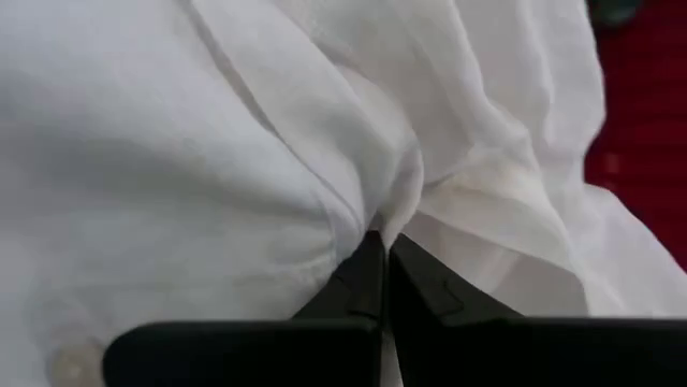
(1) Please compute the straight-line distance between the point at column 643, row 206 and the point at column 308, row 306. Measure in inches. A rough figure will do.
Solution: Around 18 inches
(2) Please compute the straight-line distance between the point at column 610, row 188 and the point at column 685, row 92. Measure in inches. A rough figure will do.
Solution: Around 4 inches
(3) Please compute the straight-line distance between the point at column 426, row 270 and the point at column 628, row 155. Measure in inches. A rough figure will do.
Solution: Around 17 inches
(4) is the point at column 308, row 306 more distant from the lens than the point at column 628, row 155
Solution: No
(5) The point at column 643, row 206 is less than 30 inches from camera, true?
Solution: Yes
(6) I'd like to know which is nearer the camera: the point at column 685, row 92 or the point at column 426, row 270.
Solution: The point at column 426, row 270
(7) Distance of the point at column 610, row 188 from the lens (inches)? A rough figure will do.
Solution: Around 16 inches
